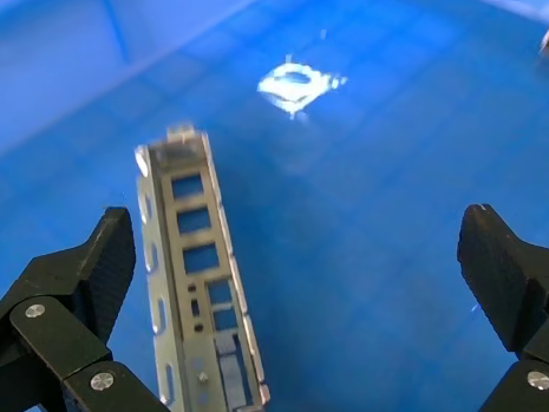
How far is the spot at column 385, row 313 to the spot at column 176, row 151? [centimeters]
12.0 cm.
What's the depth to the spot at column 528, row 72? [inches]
11.4 in.
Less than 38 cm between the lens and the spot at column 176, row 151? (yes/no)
Yes.
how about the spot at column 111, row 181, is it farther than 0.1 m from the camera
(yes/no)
Yes.
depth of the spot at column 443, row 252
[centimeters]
22.7 cm.
